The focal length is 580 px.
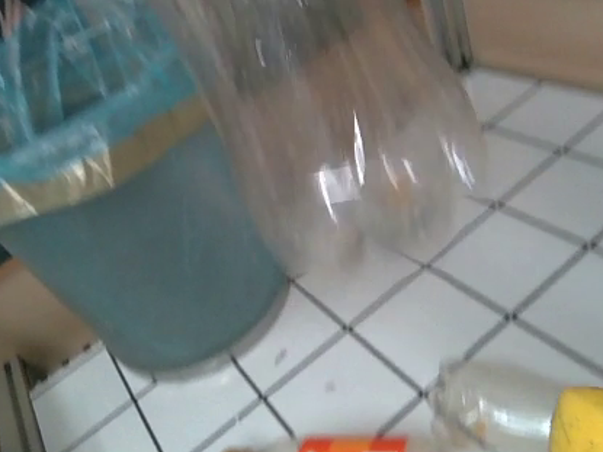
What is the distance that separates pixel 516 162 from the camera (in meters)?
0.633

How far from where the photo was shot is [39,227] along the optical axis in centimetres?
37.9

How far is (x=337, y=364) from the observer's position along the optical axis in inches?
20.29

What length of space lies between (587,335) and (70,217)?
0.395 m

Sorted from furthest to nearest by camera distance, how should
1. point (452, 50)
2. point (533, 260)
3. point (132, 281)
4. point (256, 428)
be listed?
1. point (452, 50)
2. point (533, 260)
3. point (256, 428)
4. point (132, 281)

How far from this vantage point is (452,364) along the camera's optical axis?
479 mm

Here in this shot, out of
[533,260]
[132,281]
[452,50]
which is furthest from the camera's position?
[452,50]

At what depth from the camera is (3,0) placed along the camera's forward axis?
0.525 m

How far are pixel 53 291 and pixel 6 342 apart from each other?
0.267 m

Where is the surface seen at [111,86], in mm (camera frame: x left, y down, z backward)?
(190, -139, -555)

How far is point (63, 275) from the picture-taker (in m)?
0.422

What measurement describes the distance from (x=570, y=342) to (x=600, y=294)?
5.3 centimetres

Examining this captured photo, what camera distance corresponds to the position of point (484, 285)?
52.7 cm

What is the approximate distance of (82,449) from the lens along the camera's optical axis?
0.536 metres

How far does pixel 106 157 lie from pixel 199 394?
0.276 m

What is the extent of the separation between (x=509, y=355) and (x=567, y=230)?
0.145 meters

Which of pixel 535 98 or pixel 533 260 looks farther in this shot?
pixel 535 98

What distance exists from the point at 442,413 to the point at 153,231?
0.850ft

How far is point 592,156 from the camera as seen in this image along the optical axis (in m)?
0.600

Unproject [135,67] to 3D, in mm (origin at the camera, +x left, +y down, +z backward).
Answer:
(161, -154, -542)

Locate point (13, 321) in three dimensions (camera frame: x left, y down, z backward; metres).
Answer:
(0.342, 0.114, -0.657)

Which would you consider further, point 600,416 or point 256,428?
point 256,428

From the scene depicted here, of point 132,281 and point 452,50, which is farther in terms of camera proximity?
point 452,50
